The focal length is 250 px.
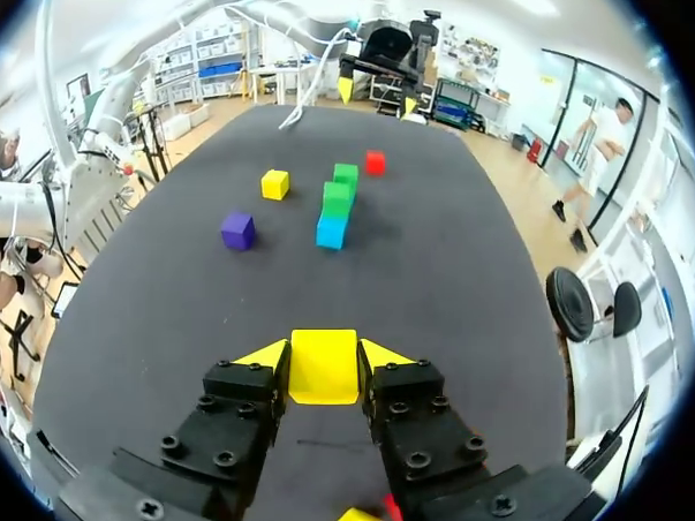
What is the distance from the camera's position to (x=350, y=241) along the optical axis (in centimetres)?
29.7

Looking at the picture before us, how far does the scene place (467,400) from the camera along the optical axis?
0.185 meters

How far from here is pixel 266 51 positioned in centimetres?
283.3

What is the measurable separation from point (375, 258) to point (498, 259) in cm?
19.3

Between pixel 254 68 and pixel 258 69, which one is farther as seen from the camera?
pixel 254 68

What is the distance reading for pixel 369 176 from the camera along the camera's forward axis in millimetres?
399

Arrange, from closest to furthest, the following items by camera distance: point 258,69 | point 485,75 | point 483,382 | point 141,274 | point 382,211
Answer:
1. point 483,382
2. point 141,274
3. point 382,211
4. point 258,69
5. point 485,75

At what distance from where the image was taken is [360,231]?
311mm

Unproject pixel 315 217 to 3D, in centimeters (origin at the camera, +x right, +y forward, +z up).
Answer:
(-4.3, 31.8, 5.7)

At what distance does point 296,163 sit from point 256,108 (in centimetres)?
41.7

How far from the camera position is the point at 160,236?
0.861 feet

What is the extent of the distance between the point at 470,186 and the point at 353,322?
0.384m

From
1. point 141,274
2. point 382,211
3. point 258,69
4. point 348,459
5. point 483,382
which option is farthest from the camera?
point 258,69

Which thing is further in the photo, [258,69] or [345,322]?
[258,69]

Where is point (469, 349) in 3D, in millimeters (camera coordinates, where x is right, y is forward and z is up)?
(129, 221, -94)

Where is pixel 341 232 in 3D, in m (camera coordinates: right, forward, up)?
(-0.006, 0.272, 0.032)

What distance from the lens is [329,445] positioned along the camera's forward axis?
0.504 ft

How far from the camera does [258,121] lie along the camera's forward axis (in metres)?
0.542

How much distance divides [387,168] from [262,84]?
4.004m

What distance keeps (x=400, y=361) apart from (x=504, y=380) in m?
0.210

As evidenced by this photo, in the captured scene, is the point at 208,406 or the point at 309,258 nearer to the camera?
the point at 208,406

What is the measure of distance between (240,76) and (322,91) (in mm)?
1556

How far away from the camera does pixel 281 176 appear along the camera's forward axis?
1.052ft
